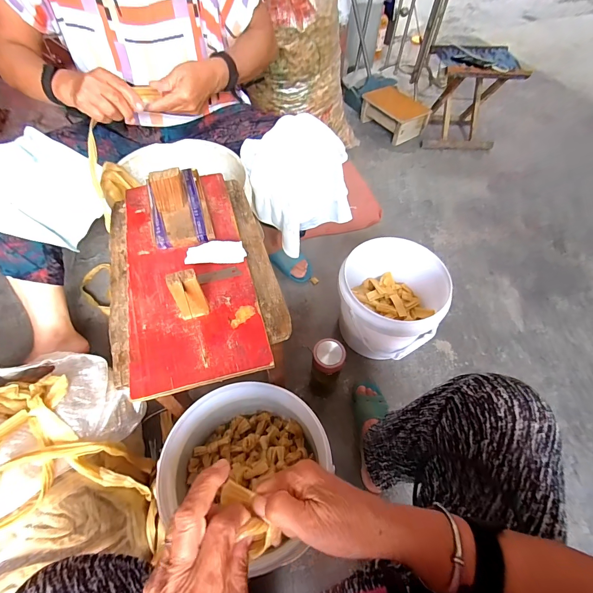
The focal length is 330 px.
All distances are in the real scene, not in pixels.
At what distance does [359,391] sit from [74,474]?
0.587 meters

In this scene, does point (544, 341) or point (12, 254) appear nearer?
point (12, 254)

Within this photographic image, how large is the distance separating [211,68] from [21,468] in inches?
28.51

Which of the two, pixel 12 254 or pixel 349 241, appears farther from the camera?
pixel 349 241

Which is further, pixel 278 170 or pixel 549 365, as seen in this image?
pixel 549 365

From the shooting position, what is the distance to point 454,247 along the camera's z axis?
111.1 cm

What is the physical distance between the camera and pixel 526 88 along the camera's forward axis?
1495 millimetres

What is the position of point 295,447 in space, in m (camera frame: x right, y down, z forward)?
(-0.001, 0.286, 0.626)

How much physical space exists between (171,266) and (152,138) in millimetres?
449

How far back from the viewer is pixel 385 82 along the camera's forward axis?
4.867 ft

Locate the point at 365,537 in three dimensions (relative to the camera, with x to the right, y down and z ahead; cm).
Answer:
(5.2, 18.2, 24.9)

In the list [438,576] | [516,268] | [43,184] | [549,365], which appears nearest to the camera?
[438,576]

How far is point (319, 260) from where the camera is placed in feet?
3.443

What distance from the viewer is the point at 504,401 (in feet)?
1.231

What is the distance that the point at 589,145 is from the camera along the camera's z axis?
51.50 inches

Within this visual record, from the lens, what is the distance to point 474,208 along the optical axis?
1223 millimetres

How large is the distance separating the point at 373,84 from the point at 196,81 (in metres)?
1.172

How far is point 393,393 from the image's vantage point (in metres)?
0.830

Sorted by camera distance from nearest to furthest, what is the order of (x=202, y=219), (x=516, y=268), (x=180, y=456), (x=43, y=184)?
(x=202, y=219)
(x=180, y=456)
(x=43, y=184)
(x=516, y=268)

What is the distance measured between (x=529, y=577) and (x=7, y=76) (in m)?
1.036

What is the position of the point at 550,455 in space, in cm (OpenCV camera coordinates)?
(27.3, 17.1, 35.5)

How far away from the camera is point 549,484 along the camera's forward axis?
1.141 feet

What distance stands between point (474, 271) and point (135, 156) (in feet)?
3.330
